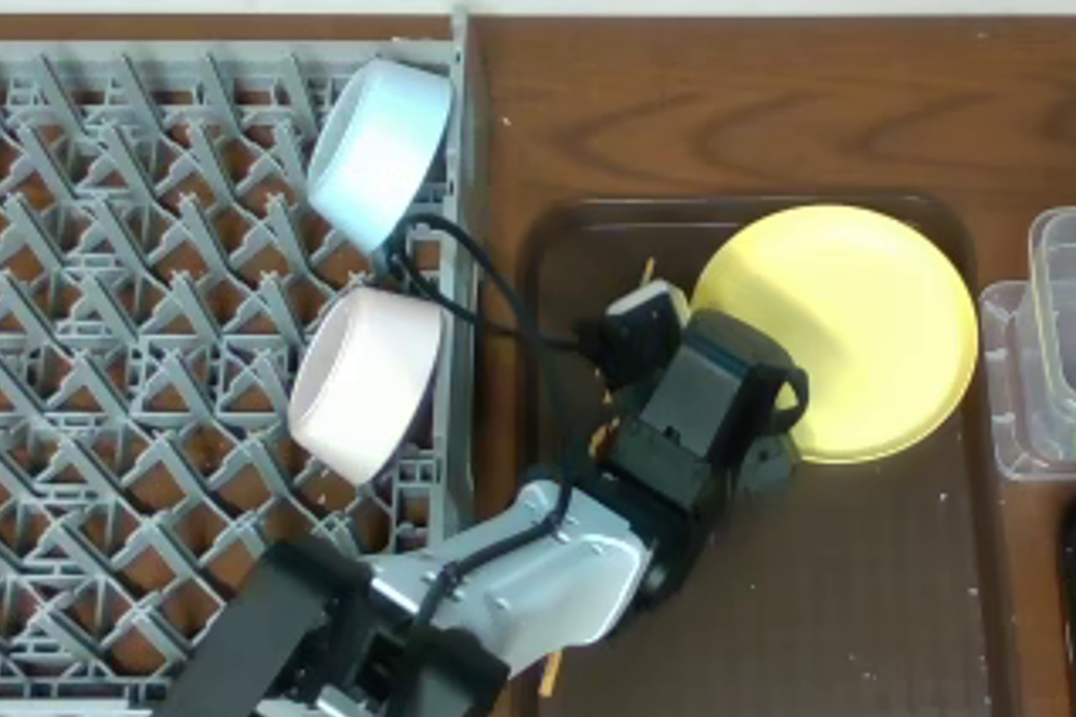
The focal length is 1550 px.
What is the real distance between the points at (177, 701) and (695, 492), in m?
0.304
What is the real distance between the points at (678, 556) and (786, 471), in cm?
16.5
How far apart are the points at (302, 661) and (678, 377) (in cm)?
25.8
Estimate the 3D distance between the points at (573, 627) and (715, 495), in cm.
16.8
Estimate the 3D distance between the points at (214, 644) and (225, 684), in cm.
1.4
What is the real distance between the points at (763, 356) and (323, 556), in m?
0.293
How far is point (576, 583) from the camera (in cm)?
62.4
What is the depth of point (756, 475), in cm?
86.1
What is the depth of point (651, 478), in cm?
74.7
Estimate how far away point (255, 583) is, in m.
0.515
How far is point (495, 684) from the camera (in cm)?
50.5
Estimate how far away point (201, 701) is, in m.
0.511
